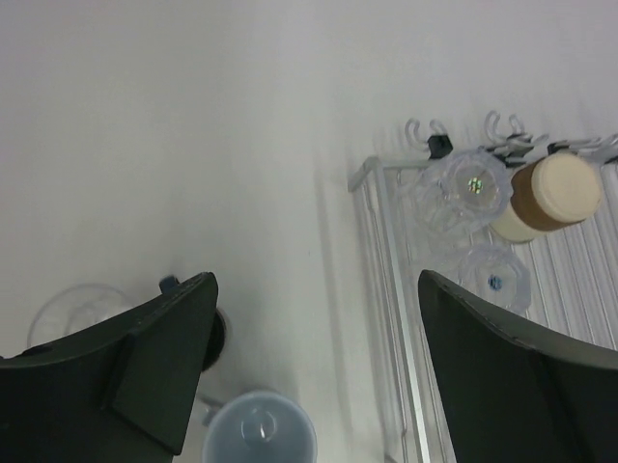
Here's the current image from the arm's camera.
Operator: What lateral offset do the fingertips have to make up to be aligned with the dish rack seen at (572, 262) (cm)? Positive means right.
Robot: +31.6
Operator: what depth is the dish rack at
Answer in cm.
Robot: 46.0
